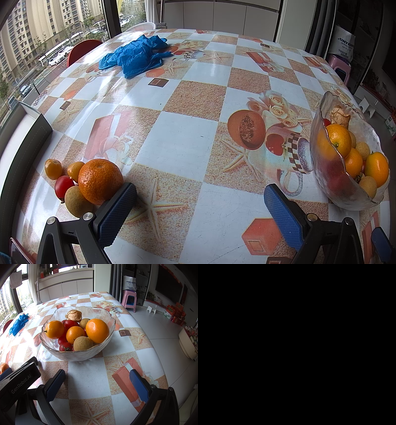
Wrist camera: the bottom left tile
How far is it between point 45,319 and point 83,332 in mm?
204

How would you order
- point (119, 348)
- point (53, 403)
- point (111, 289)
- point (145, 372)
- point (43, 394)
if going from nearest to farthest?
point (43, 394)
point (53, 403)
point (145, 372)
point (119, 348)
point (111, 289)

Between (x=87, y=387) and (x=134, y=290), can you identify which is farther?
(x=134, y=290)

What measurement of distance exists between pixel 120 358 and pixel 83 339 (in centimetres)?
7.1

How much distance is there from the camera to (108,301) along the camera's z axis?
27.1 centimetres

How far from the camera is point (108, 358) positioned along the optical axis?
129 mm

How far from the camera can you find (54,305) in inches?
11.42

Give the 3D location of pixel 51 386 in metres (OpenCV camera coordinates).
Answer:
(-0.051, 0.043, 0.067)

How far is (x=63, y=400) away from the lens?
85mm

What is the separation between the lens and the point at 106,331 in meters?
0.098

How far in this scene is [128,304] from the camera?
4.141 ft

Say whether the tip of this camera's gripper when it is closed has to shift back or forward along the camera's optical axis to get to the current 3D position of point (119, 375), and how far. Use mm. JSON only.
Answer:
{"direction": "back", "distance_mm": 19}

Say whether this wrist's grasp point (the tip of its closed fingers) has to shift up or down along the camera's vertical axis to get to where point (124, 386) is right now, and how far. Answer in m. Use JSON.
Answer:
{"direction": "down", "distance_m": 0.020}

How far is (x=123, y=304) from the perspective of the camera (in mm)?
1274

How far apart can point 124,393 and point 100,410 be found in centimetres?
4.3

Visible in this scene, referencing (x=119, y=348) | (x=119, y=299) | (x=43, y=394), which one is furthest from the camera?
(x=119, y=299)

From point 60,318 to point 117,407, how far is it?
0.192 m

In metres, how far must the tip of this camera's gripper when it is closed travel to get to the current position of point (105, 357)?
0.025

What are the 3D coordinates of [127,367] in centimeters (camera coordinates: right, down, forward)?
(5.1, 3.1, 11.7)

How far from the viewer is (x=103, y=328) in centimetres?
9.6

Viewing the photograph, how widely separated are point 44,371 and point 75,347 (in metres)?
0.082

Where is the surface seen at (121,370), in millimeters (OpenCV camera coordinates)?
(40, 35, 115)

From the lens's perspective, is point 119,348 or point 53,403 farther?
point 119,348

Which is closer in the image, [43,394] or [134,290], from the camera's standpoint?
[43,394]

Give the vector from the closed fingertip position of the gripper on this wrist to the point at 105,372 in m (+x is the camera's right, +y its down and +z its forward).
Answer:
(0.012, 0.000, -0.014)

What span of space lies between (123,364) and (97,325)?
0.247 feet

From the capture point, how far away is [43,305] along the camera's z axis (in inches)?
12.39
